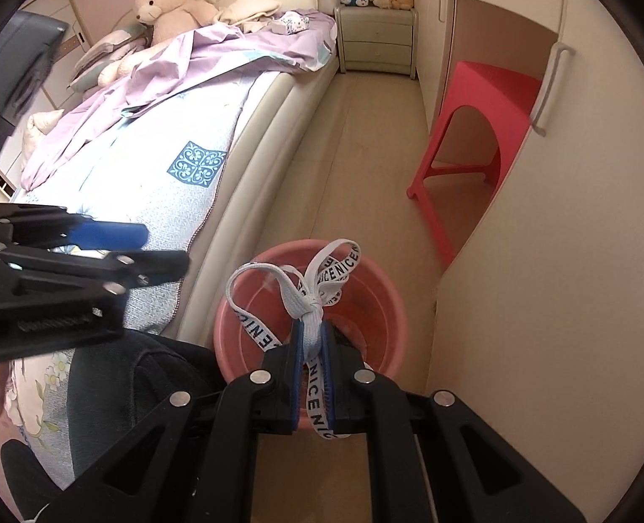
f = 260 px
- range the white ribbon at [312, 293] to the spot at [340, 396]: 3.0 inches
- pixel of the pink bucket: [384, 293]
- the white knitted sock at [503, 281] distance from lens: Not found
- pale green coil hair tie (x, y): No pale green coil hair tie in this image
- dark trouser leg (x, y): [141, 378]
